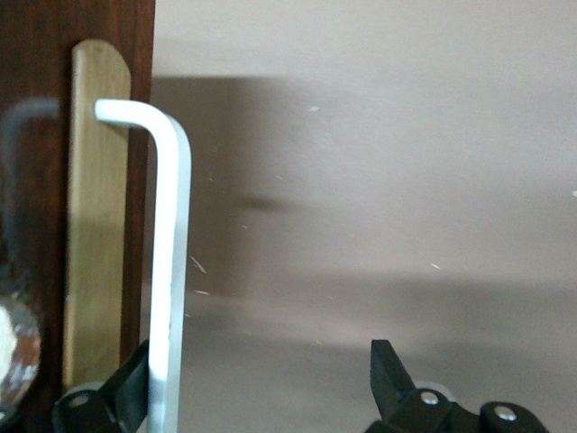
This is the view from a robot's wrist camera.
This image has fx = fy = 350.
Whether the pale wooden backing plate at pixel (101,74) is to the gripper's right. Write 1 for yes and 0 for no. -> 0
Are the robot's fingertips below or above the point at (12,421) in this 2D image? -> above
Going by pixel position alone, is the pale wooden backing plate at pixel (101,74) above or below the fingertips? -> above
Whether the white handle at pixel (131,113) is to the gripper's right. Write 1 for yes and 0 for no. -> 0
